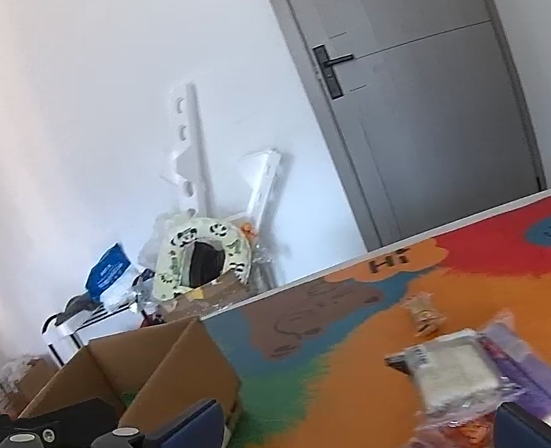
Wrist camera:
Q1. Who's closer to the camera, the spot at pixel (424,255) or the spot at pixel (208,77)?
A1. The spot at pixel (424,255)

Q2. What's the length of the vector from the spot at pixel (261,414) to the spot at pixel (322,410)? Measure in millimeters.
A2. 61 millimeters

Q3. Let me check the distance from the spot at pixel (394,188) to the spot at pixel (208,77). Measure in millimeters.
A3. 915 millimeters

